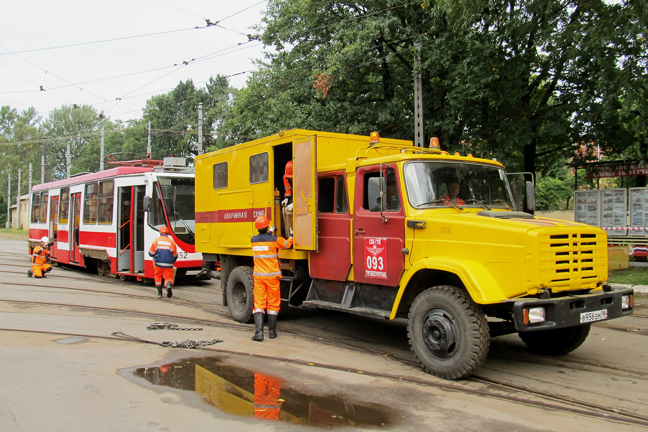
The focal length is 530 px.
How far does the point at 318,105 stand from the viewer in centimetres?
1848

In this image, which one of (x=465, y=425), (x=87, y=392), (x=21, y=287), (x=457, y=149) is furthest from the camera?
(x=457, y=149)

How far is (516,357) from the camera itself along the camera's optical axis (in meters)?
6.75

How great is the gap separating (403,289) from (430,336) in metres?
0.64

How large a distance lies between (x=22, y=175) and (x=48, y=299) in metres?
75.7

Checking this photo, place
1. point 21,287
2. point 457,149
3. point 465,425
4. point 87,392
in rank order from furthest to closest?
point 457,149, point 21,287, point 87,392, point 465,425

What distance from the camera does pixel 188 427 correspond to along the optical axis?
4461 millimetres

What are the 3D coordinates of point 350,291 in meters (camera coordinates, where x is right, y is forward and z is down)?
(0.37, 7.36, 1.05)

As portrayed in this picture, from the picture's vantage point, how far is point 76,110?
7794cm

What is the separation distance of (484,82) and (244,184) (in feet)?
26.0

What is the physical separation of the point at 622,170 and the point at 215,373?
46.8 ft

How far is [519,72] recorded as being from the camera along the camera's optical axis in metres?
14.3

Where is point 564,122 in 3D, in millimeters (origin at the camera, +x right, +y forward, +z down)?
(6562, 14477, -2556)

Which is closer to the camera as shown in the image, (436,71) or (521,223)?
(521,223)

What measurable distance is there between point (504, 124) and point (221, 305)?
9134 millimetres

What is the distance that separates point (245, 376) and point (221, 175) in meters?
4.77

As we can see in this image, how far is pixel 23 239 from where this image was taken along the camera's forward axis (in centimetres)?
4028

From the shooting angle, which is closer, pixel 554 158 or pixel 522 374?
pixel 522 374

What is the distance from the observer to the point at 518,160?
17.4 m

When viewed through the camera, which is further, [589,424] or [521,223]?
[521,223]

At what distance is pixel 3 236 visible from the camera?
4450cm

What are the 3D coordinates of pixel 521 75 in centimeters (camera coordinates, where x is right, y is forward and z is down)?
(544, 1458, -385)

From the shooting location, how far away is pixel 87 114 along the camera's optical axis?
7756cm
